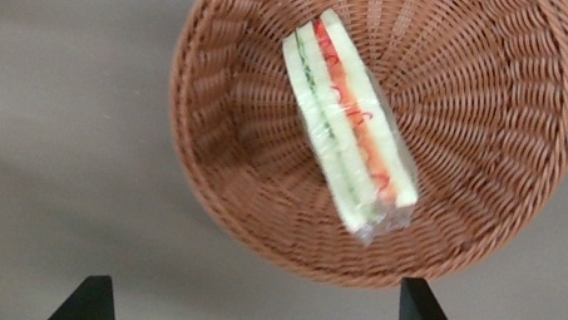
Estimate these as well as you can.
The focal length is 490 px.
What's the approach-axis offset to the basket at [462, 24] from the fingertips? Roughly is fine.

~22 cm

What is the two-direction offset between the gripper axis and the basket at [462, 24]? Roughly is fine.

14 cm right; 10 cm up

